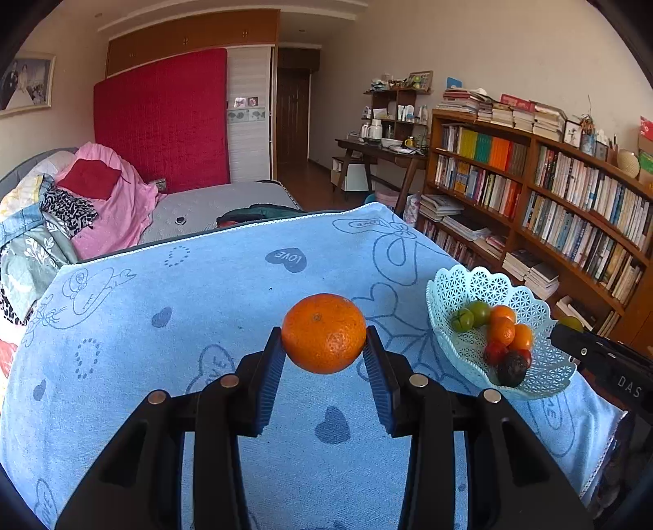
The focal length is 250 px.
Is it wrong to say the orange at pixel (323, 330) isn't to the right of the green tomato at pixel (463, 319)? no
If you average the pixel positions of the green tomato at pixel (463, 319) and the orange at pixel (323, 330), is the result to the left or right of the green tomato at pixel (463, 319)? left
